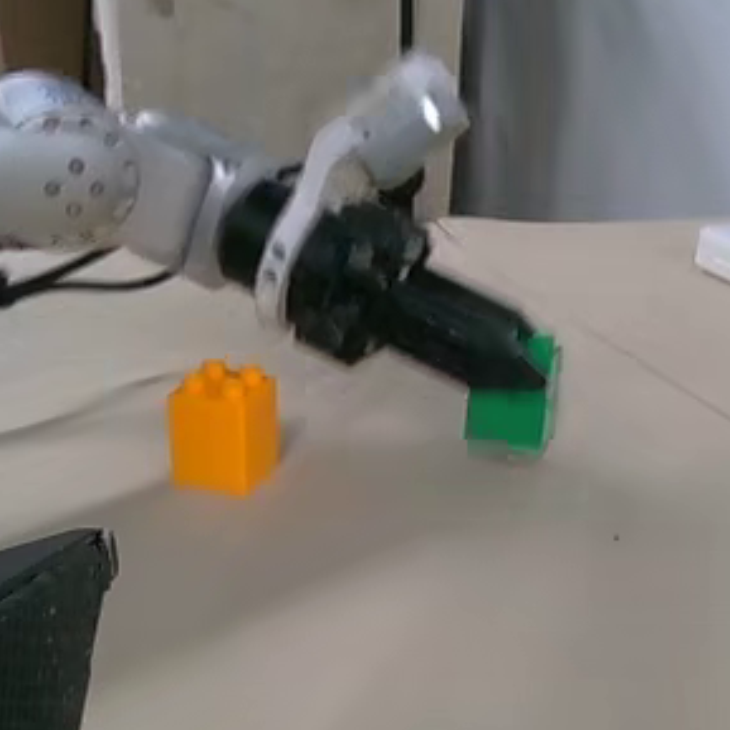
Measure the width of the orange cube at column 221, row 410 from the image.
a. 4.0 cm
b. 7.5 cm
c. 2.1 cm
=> a. 4.0 cm
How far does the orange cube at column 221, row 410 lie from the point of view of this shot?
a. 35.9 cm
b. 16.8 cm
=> a. 35.9 cm
